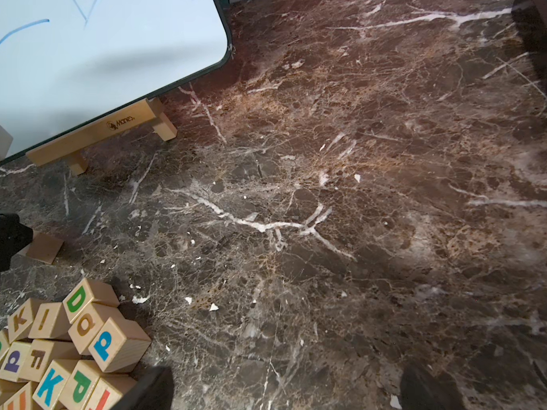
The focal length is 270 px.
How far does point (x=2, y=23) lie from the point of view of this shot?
11.6 inches.
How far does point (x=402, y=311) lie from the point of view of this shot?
6.9 inches.
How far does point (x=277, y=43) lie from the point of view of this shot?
14.8 inches.
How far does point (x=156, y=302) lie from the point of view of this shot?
10.0 inches.
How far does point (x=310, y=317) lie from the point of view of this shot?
7.7 inches.
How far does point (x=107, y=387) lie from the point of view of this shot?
7.8 inches.
